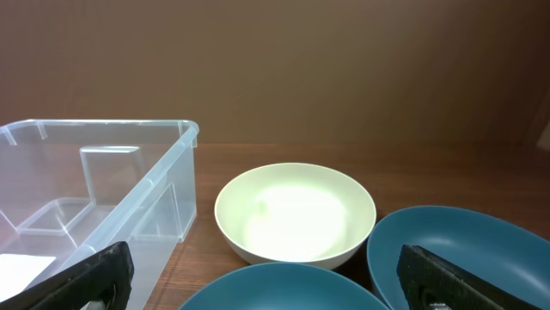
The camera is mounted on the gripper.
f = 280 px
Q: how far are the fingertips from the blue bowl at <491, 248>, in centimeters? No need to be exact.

35

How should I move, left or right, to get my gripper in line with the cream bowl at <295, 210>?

right

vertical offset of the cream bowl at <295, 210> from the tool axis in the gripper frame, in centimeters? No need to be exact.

down 18

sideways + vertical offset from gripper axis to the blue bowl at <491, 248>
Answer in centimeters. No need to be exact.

right 25; down 16

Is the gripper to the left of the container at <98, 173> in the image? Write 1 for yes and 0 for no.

0

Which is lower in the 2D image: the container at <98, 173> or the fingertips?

the fingertips

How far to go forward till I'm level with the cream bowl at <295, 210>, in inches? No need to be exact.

11

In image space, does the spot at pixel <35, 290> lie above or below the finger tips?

below

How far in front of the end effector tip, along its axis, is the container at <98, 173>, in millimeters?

293

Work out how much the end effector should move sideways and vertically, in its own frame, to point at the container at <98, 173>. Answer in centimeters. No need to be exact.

left 26; down 13

